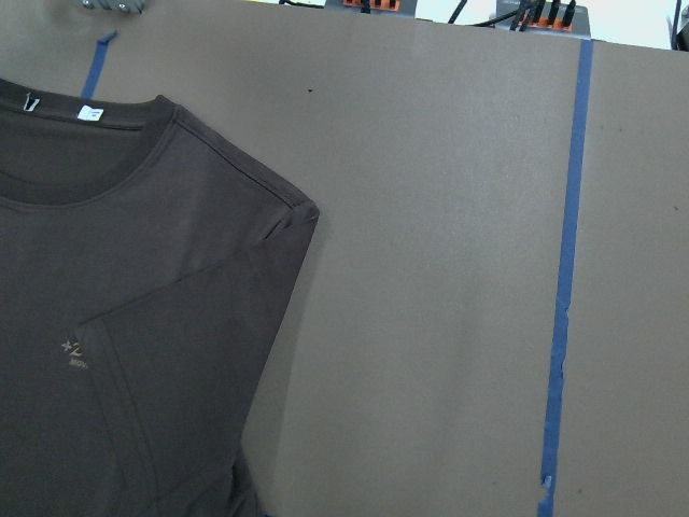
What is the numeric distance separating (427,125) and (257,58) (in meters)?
0.15

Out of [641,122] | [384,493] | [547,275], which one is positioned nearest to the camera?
[384,493]

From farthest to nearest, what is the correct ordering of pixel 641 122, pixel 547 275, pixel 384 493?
pixel 641 122
pixel 547 275
pixel 384 493

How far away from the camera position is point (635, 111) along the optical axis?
389 millimetres

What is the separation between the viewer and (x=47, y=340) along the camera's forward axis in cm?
36.8

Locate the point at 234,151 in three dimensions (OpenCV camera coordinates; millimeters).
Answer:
(-89, -84, 397)

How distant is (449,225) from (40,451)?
33.5 cm

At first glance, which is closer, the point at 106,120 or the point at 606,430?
the point at 606,430

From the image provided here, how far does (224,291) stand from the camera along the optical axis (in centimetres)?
37.1

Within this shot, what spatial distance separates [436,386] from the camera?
0.35 metres

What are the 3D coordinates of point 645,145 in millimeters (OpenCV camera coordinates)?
(230, -85, 382)

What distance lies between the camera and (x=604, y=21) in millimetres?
498

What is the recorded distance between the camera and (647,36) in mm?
492

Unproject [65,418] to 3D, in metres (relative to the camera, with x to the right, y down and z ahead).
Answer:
(-0.200, 0.115, 0.354)

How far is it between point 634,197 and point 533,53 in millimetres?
141

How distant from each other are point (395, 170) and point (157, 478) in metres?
0.28

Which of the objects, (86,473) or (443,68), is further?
(443,68)

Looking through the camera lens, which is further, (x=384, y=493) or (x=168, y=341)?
(x=168, y=341)

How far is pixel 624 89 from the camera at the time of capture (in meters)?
0.39

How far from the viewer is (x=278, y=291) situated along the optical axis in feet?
1.21

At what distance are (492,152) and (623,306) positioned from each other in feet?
0.48

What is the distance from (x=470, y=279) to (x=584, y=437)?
0.13m

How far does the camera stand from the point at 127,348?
36.4cm
